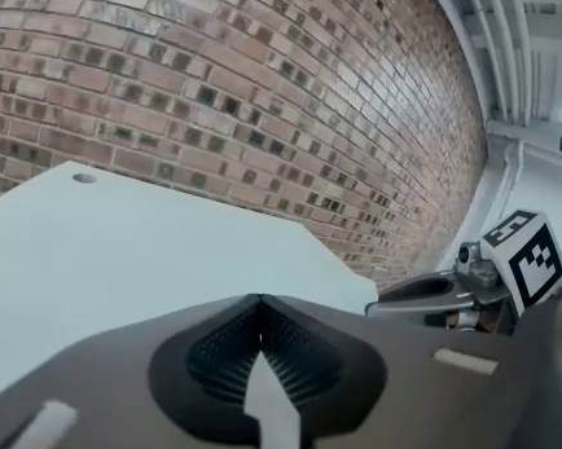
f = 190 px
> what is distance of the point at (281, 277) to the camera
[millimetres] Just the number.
378
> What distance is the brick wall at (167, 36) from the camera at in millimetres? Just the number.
301
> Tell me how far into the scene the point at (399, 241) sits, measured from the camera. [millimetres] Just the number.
1356
